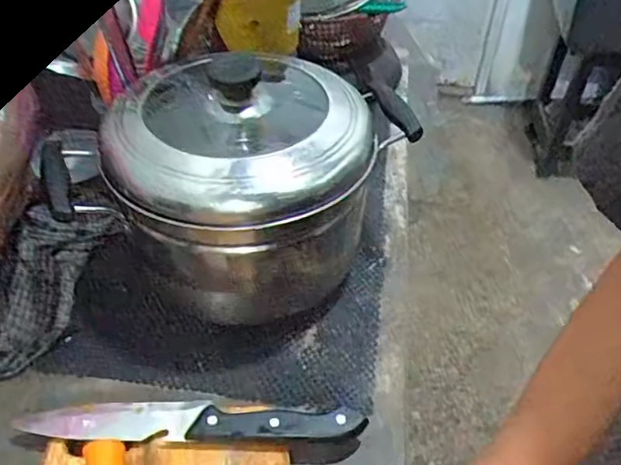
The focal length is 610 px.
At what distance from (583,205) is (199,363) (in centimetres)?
164.5

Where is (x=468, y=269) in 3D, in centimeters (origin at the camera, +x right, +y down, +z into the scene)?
(44.2, 10.3, 169.7)

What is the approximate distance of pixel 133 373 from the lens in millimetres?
521

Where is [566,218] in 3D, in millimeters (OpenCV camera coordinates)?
(769, -43, 1821)

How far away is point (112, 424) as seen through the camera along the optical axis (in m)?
0.46

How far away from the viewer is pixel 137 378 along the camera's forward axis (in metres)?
0.52

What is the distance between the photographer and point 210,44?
2.181 feet

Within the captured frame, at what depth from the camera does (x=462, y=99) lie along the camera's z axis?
2.32 metres

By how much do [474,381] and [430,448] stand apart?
0.21 m

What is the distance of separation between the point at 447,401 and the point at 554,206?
2.550ft

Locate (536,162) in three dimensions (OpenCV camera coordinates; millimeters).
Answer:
(709, -221, 1906)

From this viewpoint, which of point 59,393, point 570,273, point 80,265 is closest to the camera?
point 59,393

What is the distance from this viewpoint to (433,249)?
5.723 feet

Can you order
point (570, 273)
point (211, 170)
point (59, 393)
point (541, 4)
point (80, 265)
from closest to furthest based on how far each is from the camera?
1. point (211, 170)
2. point (59, 393)
3. point (80, 265)
4. point (570, 273)
5. point (541, 4)

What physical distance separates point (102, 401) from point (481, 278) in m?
1.35

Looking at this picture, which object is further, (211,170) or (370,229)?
(370,229)

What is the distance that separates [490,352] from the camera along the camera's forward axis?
1.53 meters

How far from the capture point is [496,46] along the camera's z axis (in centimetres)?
222.3

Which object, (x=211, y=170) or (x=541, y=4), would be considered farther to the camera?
(x=541, y=4)

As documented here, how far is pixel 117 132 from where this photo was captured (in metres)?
0.48

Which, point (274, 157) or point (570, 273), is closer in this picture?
point (274, 157)

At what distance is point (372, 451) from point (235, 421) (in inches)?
4.28

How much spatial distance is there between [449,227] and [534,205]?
28.4cm
